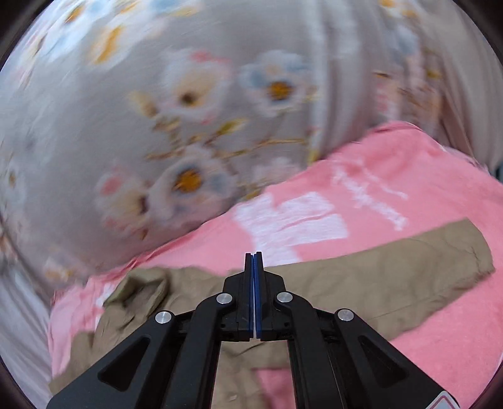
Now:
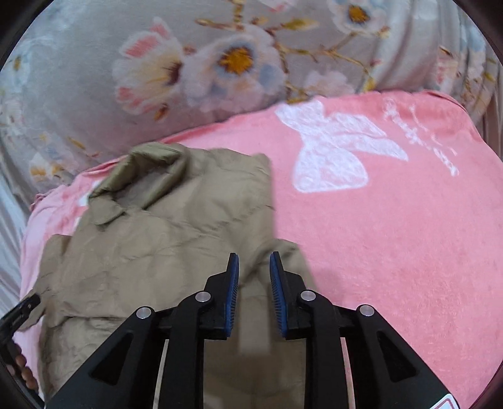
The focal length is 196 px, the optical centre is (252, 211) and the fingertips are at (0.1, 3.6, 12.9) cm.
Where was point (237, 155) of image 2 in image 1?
[202, 272]
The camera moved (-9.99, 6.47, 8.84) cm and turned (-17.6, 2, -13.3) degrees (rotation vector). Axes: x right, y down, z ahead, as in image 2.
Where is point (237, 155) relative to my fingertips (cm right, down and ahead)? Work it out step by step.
Match in image 1: (202, 272)
Lens distortion: too large to triangulate
Estimated depth ≈ 28.3 cm
Right of the camera ≈ -2.3 cm
Down from the camera ≈ -8.3 cm
Offset = (right, down, depth) - fingertips = (-2.3, -8.3, 28.3) - (0.1, 3.6, 12.9) = (-2.4, -11.9, 15.4) cm
Would closing now pinch that exact spot? no
